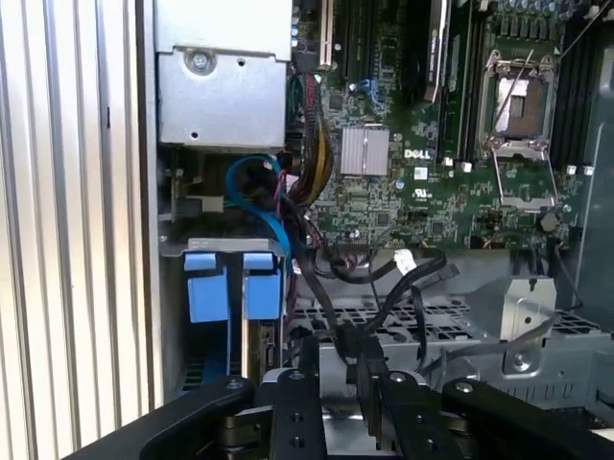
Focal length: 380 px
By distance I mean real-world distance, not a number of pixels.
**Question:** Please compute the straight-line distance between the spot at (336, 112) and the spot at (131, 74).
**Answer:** 7.3in.

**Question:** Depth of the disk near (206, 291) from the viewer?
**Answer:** 8.4in.

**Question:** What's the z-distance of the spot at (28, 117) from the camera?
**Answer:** 12.6in.

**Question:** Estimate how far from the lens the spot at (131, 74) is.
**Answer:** 13.1in.

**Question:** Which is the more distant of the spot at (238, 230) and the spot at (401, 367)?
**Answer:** The spot at (401, 367).

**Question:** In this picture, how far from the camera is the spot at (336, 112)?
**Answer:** 13.4in.

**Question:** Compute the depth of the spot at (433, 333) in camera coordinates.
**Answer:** 12.7in.

